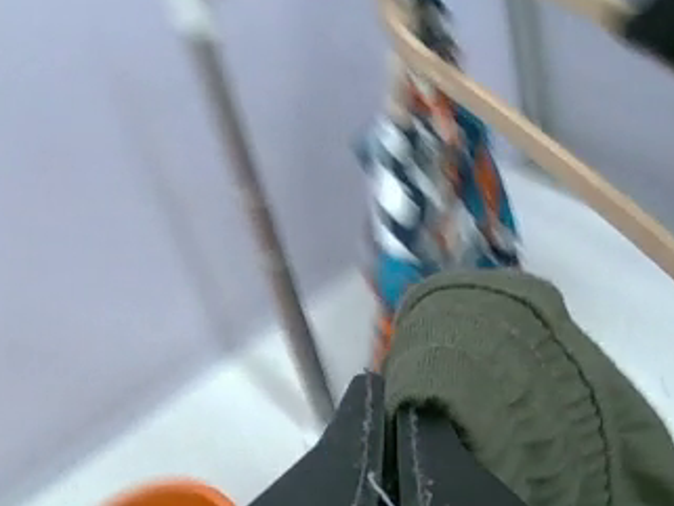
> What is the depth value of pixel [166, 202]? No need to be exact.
88 centimetres
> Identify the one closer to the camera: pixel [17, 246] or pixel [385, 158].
Pixel [385, 158]
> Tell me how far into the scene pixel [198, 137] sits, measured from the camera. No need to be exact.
87 centimetres
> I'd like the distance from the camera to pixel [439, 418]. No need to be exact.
12 centimetres
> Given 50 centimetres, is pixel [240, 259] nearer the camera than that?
No
